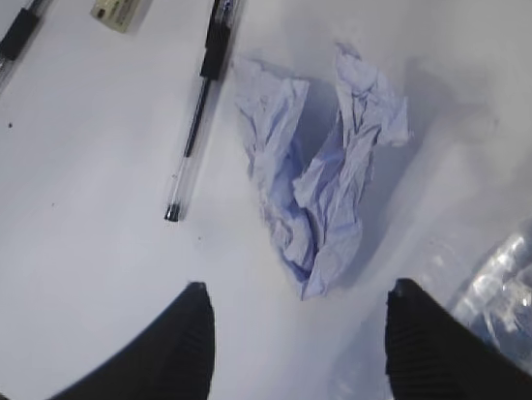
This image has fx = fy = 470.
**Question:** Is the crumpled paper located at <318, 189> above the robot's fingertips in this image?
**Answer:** Yep.

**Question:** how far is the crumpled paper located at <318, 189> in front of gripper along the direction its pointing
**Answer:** 105 mm.

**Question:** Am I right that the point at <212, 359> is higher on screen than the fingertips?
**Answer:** Nope.

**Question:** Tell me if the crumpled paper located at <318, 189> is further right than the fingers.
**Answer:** Yep.

